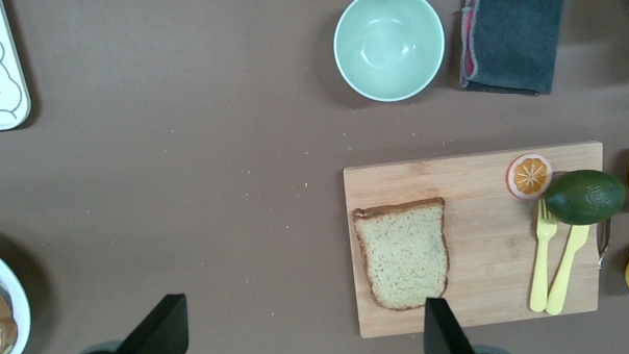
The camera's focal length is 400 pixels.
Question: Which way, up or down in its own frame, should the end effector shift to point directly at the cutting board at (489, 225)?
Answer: down

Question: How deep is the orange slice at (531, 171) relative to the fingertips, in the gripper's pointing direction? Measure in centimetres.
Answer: 33.8 cm

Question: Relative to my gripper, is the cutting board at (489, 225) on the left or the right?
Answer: right

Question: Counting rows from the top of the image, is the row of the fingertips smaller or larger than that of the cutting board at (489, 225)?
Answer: larger

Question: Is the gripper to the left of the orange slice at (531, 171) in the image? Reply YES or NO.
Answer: YES

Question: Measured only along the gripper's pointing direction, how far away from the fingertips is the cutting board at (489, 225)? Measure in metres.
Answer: 0.348 m

